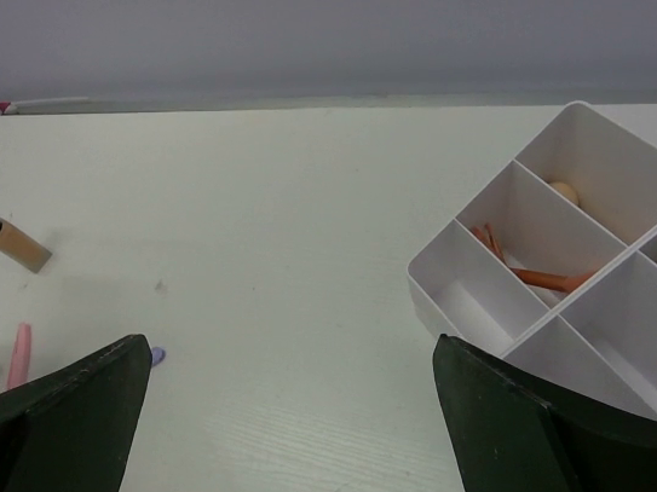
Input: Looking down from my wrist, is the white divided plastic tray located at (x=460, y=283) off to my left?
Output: no
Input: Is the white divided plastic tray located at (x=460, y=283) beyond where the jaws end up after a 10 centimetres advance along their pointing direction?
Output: yes
